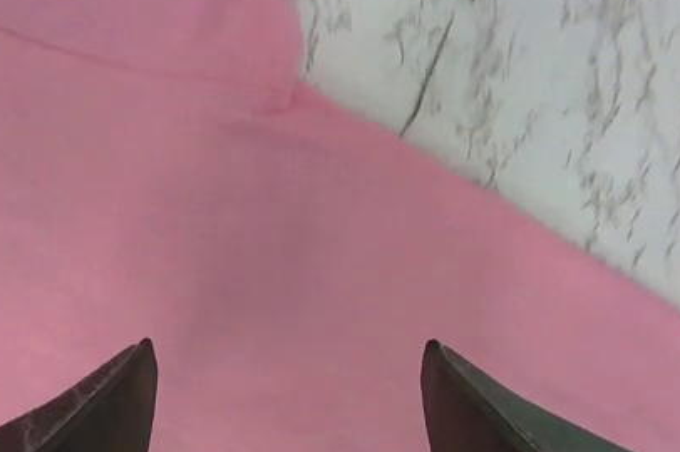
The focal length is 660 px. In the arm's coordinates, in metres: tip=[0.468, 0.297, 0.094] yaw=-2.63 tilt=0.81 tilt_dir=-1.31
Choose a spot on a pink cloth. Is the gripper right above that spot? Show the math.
Pink cloth: pixel (51, 151)
Spot straight below the gripper: (232, 314)
Offset right in the image ≈ -0.056 m
Offset up in the image ≈ 0.053 m
Image right, in the arm's axes = (cos(yaw), sin(yaw)) = (cos(-2.63), sin(-2.63)) = (-0.872, -0.490)
Image up, in the arm's axes = (-sin(yaw), cos(yaw)) = (0.490, -0.872)
Move = offset right * image right + offset up * image up = -0.056 * (-0.872, -0.490) + 0.053 * (0.490, -0.872) = (0.075, -0.019) m
New position = tip + move = (0.468, 0.297) + (0.075, -0.019) = (0.543, 0.278) m
Length of the move = sqrt(0.075^2 + (-0.019)^2) = 0.077 m
Lined up (within 0.02 m)? 0.077 >= 0.02, so no
